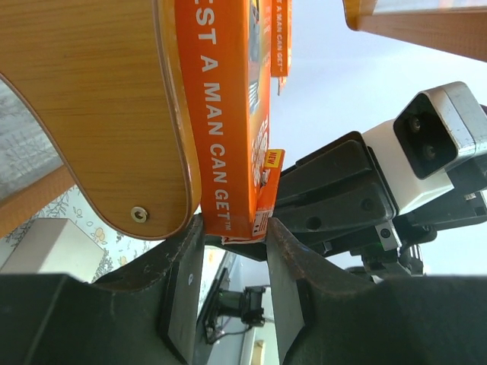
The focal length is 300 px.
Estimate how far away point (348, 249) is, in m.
0.208
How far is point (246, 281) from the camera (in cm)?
107.8
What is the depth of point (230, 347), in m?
0.907
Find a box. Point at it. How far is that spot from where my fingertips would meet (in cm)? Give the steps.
Where the fingertips would meet: pixel (234, 221), depth ≈ 14.9 cm
Box: pixel (55, 246), depth ≈ 21.6 cm
Forward = object depth - fingertip depth = 21.6 - 14.9 = 6.7 cm
Right of the fingertips ≈ -13.2 cm
Down from the fingertips ≈ 2.7 cm
Distance = sqrt(forward^2 + right^2 + down^2) = sqrt(6.7^2 + (-13.2)^2 + 2.7^2) = 15.0 cm
